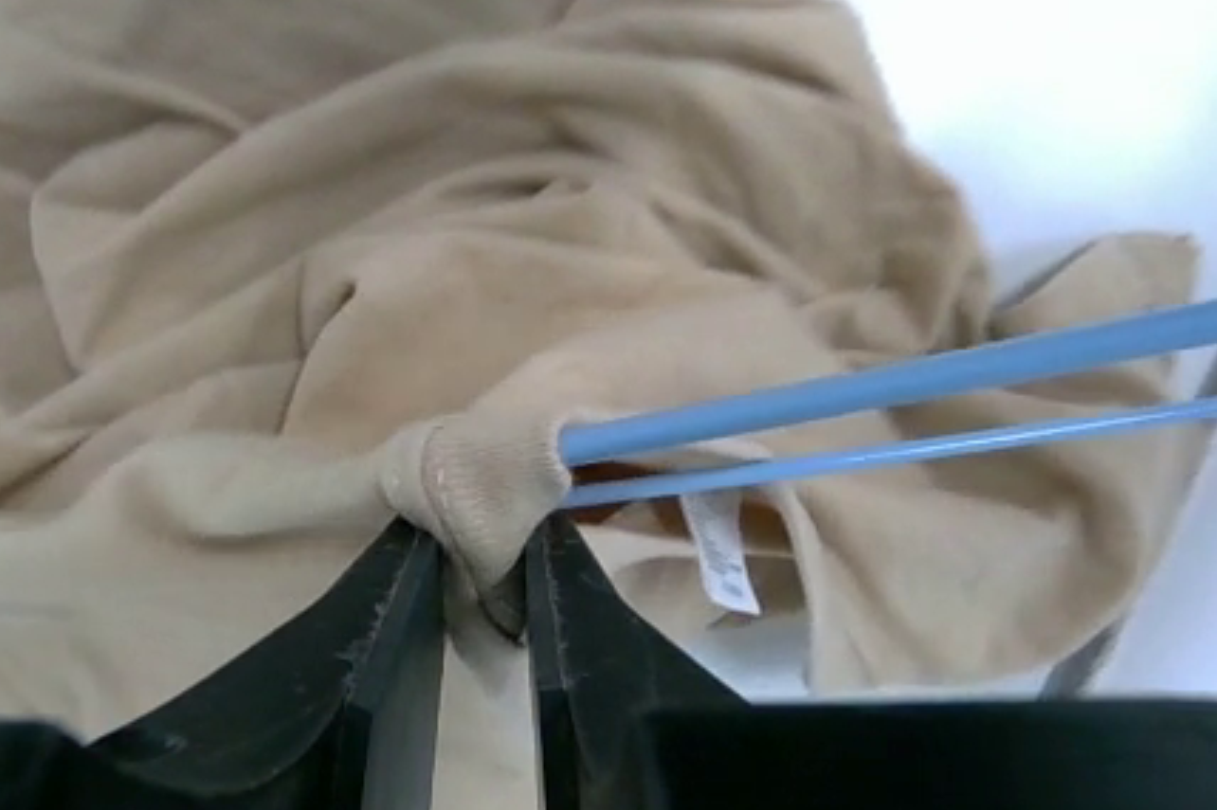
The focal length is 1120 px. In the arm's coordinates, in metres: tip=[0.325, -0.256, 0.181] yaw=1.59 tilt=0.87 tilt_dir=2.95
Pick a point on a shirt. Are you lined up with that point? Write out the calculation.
Shirt: pixel (328, 225)
Going straight down, the gripper lands at: (483, 534)
Gap right in the image ≈ -0.011 m
Gap up in the image ≈ 0.057 m
Image right, in the arm's axes = (cos(yaw), sin(yaw)) = (cos(1.59), sin(1.59)) = (-0.019, 1.000)
Image up, in the arm's axes = (-sin(yaw), cos(yaw)) = (-1.000, -0.019)
Move = gap right · image right + gap up · image up = -0.011 · (-0.019, 1.000) + 0.057 · (-1.000, -0.019) = (-0.057, -0.012) m
Goal = tip + move = (0.325, -0.256) + (-0.057, -0.012) = (0.268, -0.268) m
Distance to move = √((-0.057)² + (-0.012)²) = 0.058 m
Lined up (within 0.02 m)? 0.058 ≥ 0.02, so no
